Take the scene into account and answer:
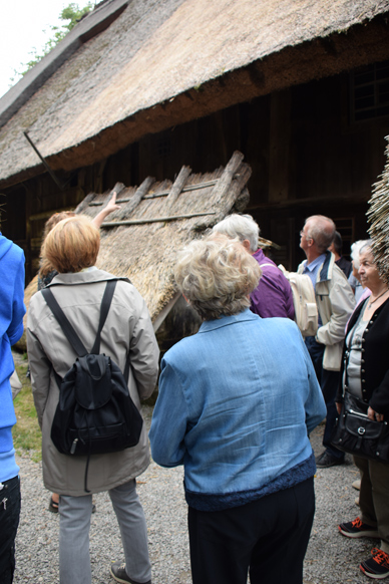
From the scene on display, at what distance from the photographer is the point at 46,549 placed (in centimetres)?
236

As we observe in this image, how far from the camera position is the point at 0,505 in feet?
4.16

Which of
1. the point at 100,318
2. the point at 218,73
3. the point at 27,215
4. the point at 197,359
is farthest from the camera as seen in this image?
the point at 27,215

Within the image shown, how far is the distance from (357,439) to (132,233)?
320 centimetres

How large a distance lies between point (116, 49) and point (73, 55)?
3643 millimetres

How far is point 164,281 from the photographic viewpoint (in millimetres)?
3651

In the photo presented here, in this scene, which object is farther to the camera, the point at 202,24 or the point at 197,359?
the point at 202,24

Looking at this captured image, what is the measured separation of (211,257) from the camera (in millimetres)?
1380

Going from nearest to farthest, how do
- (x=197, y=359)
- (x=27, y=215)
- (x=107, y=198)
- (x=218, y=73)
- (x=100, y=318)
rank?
(x=197, y=359), (x=100, y=318), (x=218, y=73), (x=107, y=198), (x=27, y=215)

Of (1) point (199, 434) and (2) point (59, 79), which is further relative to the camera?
(2) point (59, 79)

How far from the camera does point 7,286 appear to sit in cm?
145

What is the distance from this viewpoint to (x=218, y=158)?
20.9 feet

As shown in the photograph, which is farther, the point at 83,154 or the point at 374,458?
the point at 83,154

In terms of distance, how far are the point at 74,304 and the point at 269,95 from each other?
5.37 meters

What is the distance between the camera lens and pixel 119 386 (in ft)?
5.63

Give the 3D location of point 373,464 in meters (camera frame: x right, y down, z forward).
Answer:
(0.93, 0.89, 2.20)

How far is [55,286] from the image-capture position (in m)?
1.85

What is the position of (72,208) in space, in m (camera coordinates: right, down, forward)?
(-2.21, -1.52, 7.67)

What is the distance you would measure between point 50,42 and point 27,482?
26.2 meters

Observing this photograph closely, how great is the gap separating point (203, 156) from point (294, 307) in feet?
14.1

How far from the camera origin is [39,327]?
1.77 metres

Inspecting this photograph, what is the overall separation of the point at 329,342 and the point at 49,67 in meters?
11.5

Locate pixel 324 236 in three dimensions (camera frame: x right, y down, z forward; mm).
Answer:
(1032, -442, 3373)
